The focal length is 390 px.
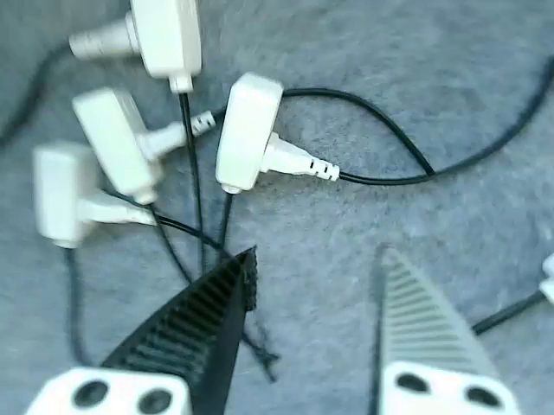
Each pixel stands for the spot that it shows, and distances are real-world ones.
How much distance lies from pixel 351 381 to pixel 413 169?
0.467ft

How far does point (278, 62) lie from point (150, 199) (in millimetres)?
95

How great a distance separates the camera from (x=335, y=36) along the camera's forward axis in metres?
0.183

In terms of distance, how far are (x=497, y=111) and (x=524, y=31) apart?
3.6cm

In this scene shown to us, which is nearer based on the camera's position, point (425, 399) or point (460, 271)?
point (425, 399)

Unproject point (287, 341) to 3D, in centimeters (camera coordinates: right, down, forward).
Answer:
(0.7, 8.5, 24.7)

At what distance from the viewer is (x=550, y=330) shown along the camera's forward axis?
0.224 m

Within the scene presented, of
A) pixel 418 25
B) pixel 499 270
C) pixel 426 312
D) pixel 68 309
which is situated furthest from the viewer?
pixel 68 309

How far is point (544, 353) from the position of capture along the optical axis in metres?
0.229

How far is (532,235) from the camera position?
0.206 meters

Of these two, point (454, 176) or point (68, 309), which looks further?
point (68, 309)

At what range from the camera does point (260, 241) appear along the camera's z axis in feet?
0.741

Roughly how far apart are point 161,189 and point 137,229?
1.21 inches

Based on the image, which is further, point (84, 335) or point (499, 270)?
point (84, 335)

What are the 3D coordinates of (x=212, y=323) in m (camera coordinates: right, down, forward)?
(-0.016, 0.028, 0.096)

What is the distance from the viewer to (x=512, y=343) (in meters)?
0.230

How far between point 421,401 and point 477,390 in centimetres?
1.2

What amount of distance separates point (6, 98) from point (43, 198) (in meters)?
0.063

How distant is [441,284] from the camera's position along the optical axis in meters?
0.222

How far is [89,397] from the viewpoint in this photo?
0.072 metres

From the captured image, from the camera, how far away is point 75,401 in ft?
0.228

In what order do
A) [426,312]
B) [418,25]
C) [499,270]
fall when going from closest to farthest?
[426,312] < [418,25] < [499,270]

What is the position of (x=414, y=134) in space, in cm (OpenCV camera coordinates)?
(6.8, -3.7, 19.5)
